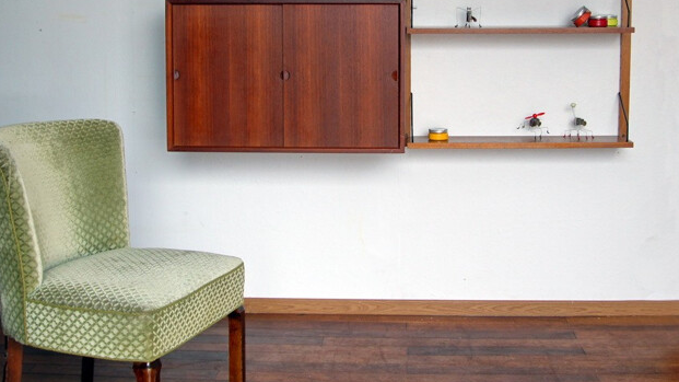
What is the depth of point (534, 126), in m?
3.354
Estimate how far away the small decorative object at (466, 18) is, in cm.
334.8
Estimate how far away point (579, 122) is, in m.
3.350
